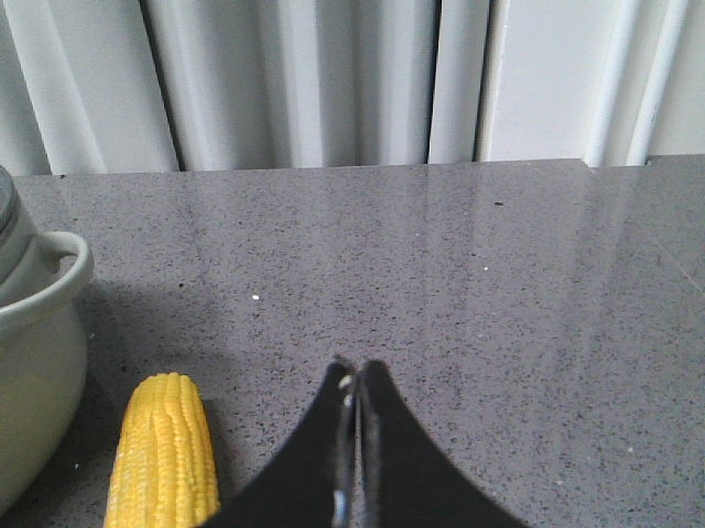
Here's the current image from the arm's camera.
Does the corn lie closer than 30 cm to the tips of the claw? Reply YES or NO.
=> YES.
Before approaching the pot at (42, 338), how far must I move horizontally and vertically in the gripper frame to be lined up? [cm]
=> 15.6 cm to the left, 6.5 cm down.
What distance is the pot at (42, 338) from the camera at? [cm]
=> Approximately 27.3 cm.
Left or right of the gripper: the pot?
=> Left.
